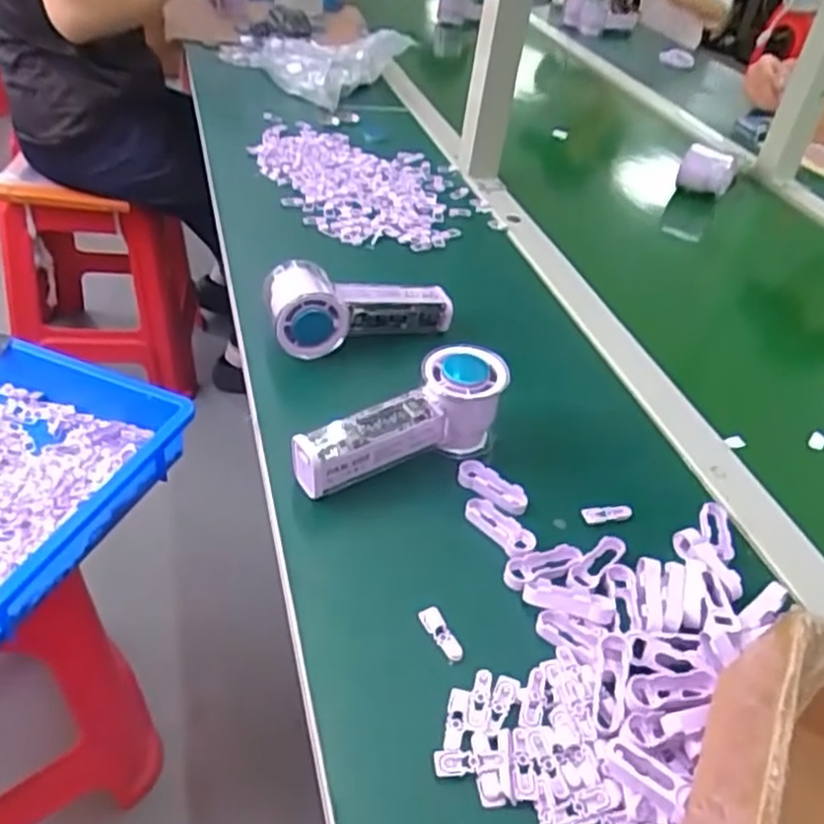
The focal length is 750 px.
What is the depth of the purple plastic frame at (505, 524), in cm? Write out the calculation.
Edge pixels: (469, 499), (528, 552)
Physical span ≈ 5.1 cm
Span in the image = √((528 - 469)² + (552 - 499)²) = 79 px
Distance from the camera = focal length × physical span / span in the image = 750 × 5.1 / 79 = 48.4 cm
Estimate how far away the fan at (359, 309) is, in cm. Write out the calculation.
Edge pixels: (274, 334), (450, 297)
Physical span ≈ 14.9 cm
Span in the image = √((450 - 274)² + (334 - 297)²) = 180 px
Distance from the camera = focal length × physical span / span in the image = 750 × 14.9 / 180 = 62.1 cm
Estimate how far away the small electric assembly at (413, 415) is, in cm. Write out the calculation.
Edge pixels: (290, 445), (510, 381)
Physical span ≈ 15.6 cm
Span in the image = √((510 - 290)² + (445 - 381)²) = 229 px
Distance from the camera = focal length × physical span / span in the image = 750 × 15.6 / 229 = 51.1 cm
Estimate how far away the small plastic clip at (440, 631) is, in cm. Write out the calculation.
Edge pixels: (425, 608), (457, 662)
Physical span ≈ 3.5 cm
Span in the image = √((457 - 425)² + (662 - 608)²) = 63 px
Distance from the camera = focal length × physical span / span in the image = 750 × 3.5 / 63 = 41.7 cm
